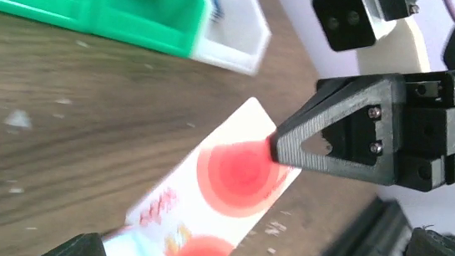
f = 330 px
What is the true length of the card @ <211, 200>, not its size in pixels in m? Tell me briefly. Around 0.074 meters, longest side.
please estimate depth for the card @ <211, 200>
In m, please. Tell me briefly. Roughly 0.162 meters.
